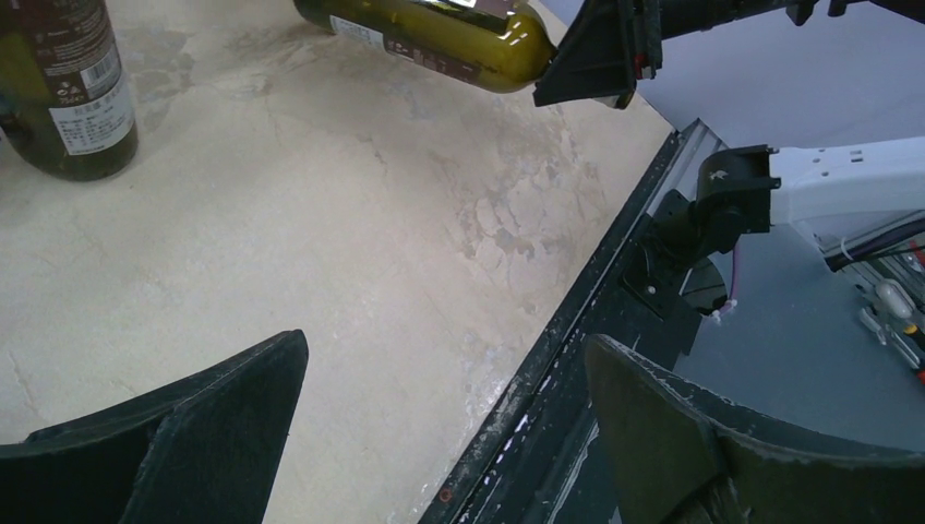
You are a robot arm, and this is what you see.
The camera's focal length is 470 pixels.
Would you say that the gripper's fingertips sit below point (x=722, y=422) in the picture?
nope

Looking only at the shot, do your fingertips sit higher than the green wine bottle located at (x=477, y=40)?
nope

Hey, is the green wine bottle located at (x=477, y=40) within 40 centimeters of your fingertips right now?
yep

